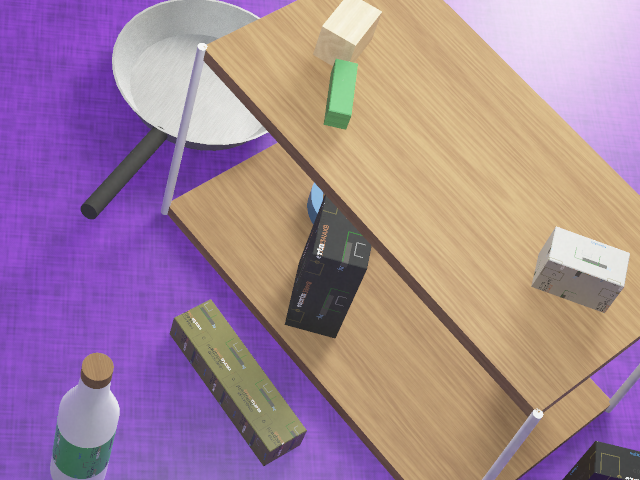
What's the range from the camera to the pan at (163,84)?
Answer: 1.87 meters
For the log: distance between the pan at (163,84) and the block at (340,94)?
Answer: 0.44 meters
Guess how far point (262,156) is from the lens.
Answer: 1.82 meters
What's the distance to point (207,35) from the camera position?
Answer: 1.93 meters
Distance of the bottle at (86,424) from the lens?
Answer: 1.42 meters
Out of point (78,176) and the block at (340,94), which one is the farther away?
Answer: point (78,176)
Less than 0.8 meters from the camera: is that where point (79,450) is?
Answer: no
